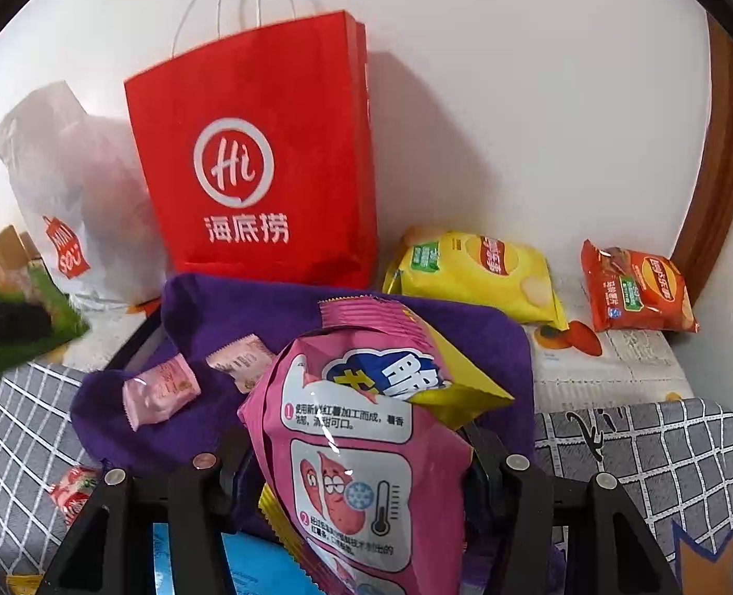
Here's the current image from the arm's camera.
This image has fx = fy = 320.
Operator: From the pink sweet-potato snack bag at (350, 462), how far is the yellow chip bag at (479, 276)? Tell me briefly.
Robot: Estimated: 262 mm.
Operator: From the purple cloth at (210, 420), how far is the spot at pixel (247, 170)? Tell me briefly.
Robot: Estimated: 206 mm.
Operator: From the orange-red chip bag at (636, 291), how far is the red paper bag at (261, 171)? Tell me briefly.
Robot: Estimated: 412 mm.
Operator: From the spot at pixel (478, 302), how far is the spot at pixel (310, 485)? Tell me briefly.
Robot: Estimated: 250 mm.
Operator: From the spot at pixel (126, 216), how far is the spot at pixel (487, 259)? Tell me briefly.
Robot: Estimated: 406 mm.
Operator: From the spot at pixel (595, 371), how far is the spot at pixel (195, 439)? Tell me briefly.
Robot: Estimated: 349 mm.
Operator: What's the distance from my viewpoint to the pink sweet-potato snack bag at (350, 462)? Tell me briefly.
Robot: Around 62 mm.
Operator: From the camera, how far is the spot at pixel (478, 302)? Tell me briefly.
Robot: 281 mm, roughly.
